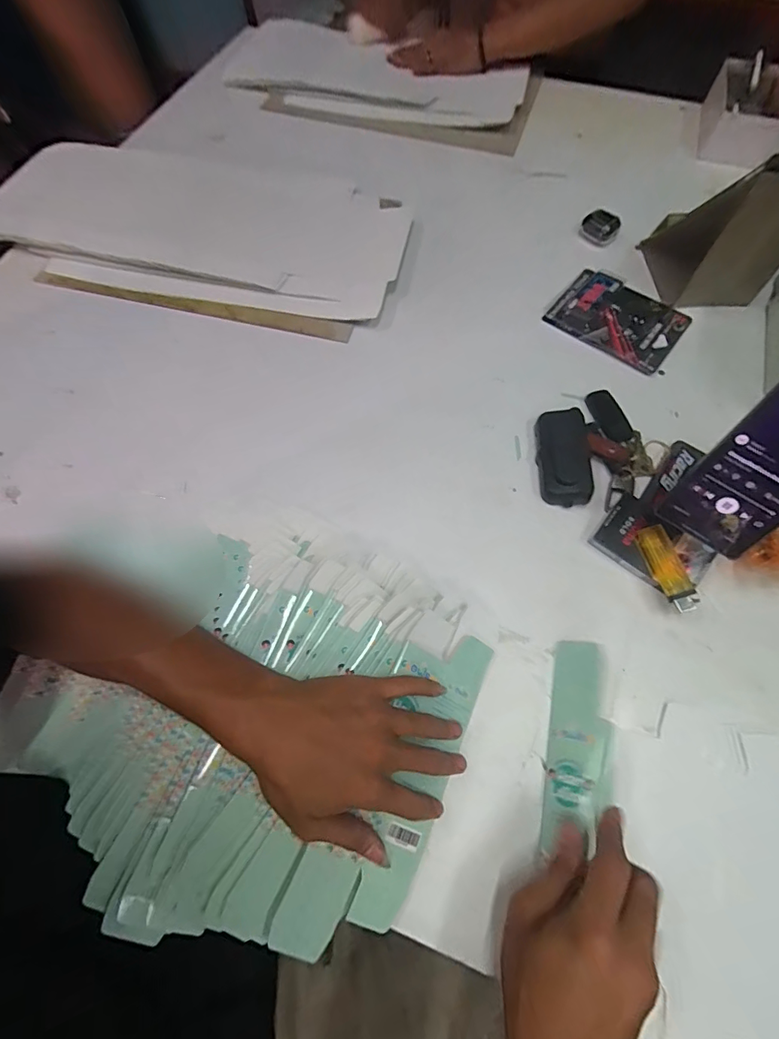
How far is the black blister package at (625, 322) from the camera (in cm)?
54.4
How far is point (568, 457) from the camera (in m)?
0.45
